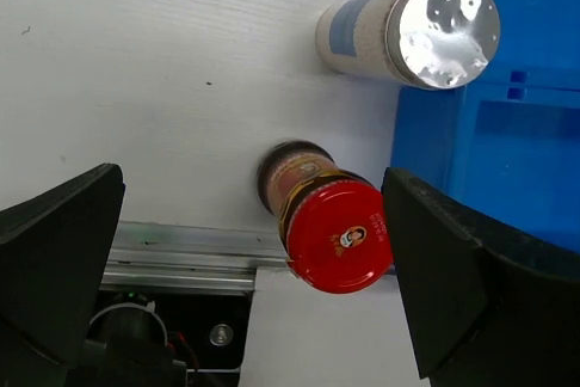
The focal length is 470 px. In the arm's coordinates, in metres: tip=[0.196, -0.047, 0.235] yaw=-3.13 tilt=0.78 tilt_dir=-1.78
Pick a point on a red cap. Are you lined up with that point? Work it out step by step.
Red cap: at (337, 234)
Going straight down, the gripper lands at: (200, 108)
Offset right in the image ≈ 0.065 m
Offset up in the image ≈ -0.059 m
Image right, in the arm's axes = (cos(yaw), sin(yaw)) = (cos(-3.13), sin(-3.13)) = (-1.000, -0.012)
Image up, in the arm's axes = (-sin(yaw), cos(yaw)) = (0.012, -1.000)
Move = offset right × image right + offset up × image up = 0.065 × (-1.000, -0.012) + (-0.059) × (0.012, -1.000) = (-0.066, 0.058) m
New position = tip + move = (0.196, -0.047) + (-0.066, 0.058) = (0.130, 0.011) m
Distance to move = √((-0.066)² + 0.058²) = 0.088 m
Lined up (within 0.02 m)? 0.088 ≥ 0.02, so no
